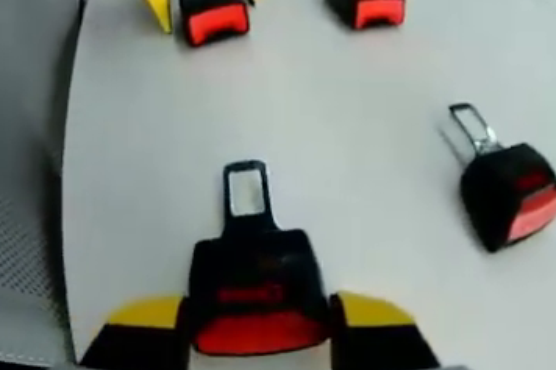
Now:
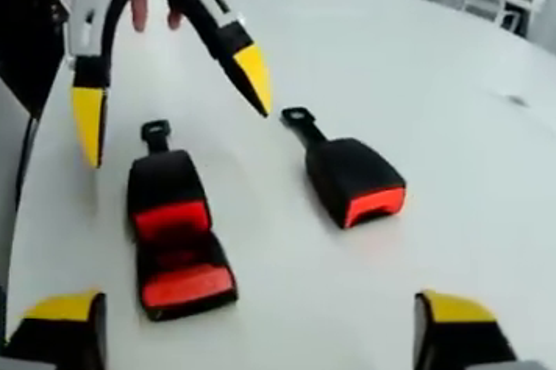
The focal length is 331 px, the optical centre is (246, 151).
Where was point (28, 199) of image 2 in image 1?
[88, 41]
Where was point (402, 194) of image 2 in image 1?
[402, 6]
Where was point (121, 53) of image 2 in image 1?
out of view
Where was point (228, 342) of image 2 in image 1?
[262, 99]
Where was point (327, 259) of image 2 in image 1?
[342, 51]
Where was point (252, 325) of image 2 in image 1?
[281, 88]
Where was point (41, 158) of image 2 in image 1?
[96, 16]
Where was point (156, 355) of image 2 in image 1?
[203, 112]
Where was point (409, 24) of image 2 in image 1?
out of view
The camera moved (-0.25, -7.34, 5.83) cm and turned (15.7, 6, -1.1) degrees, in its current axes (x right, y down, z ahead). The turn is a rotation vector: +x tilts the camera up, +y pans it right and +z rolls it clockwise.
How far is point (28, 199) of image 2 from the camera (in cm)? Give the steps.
Same point in image 1: (88, 41)
Lens distortion: too large to triangulate
Depth by eye ≈ 23.6 cm
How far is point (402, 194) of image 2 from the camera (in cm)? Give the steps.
Same point in image 1: (402, 6)
Lens distortion: too large to triangulate
Depth by eye ≈ 19.9 cm
